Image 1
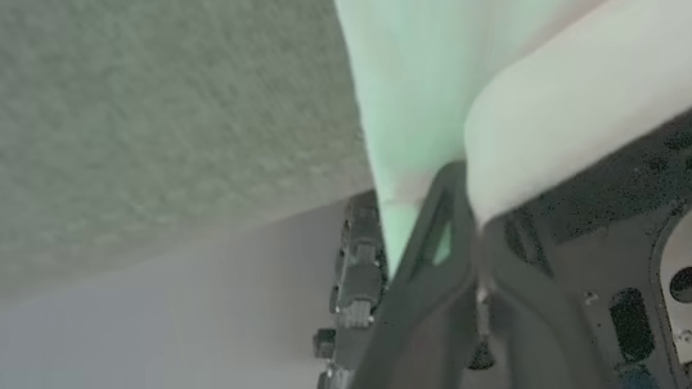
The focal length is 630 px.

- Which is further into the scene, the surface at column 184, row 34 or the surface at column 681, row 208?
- That would be the surface at column 681, row 208.
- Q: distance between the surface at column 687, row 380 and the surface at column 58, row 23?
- Around 36.7cm, point to point.
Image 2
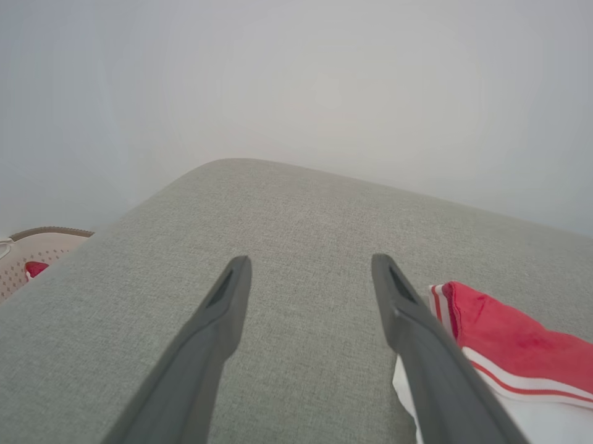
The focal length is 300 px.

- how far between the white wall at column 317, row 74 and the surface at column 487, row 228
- The distance is about 38.7cm.
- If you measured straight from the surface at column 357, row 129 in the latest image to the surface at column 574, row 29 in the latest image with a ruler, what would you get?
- About 36.3cm, straight-line.
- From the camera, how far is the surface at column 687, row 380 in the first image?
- The depth is 35.5cm.
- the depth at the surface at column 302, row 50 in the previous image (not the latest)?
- The surface at column 302, row 50 in the previous image (not the latest) sits about 12.2cm away.
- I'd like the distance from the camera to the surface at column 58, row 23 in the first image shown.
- Close to 11.7cm.
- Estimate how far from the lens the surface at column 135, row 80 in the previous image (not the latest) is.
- I'd estimate 12.6cm.
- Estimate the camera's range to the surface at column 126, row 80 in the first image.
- Close to 12.5cm.
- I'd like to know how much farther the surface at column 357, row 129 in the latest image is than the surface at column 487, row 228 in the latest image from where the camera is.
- Roughly 20.5cm.
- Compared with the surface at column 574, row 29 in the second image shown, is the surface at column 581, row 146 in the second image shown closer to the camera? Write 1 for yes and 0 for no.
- 0
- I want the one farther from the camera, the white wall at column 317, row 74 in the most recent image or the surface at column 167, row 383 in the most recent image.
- The white wall at column 317, row 74 in the most recent image lies farther out.
